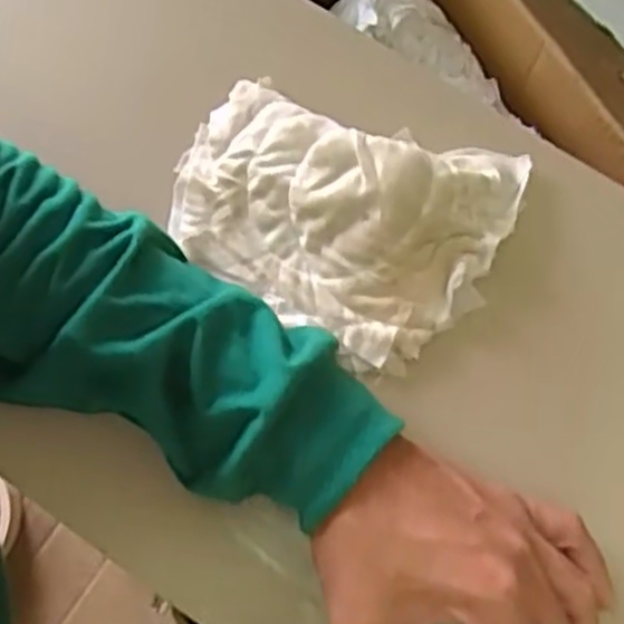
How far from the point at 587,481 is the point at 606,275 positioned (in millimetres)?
105

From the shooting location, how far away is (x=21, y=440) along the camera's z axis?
17.92 inches

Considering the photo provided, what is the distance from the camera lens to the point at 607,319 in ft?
1.451

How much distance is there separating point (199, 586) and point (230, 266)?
15.9 centimetres

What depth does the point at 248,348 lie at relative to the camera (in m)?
0.404

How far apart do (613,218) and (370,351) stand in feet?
0.496

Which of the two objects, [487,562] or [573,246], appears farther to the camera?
[573,246]

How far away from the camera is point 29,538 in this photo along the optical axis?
0.671 m

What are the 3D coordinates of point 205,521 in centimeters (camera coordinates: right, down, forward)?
(-5.1, 10.1, 43.9)

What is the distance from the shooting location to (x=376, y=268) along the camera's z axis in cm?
44.9

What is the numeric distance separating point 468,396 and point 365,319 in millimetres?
65

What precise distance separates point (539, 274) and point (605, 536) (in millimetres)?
133

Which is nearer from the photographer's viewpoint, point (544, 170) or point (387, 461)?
point (387, 461)

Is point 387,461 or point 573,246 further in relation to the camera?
point 573,246

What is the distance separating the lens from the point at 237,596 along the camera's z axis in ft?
1.431

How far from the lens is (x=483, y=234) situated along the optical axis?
1.493 feet

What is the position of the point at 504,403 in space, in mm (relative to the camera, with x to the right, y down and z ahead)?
(98, 46, 445)

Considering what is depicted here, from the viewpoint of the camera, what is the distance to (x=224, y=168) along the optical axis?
469 mm

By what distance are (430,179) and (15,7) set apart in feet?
1.258

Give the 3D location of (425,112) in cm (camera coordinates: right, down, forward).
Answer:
(7.5, -13.1, 55.6)

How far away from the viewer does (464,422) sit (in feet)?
1.467
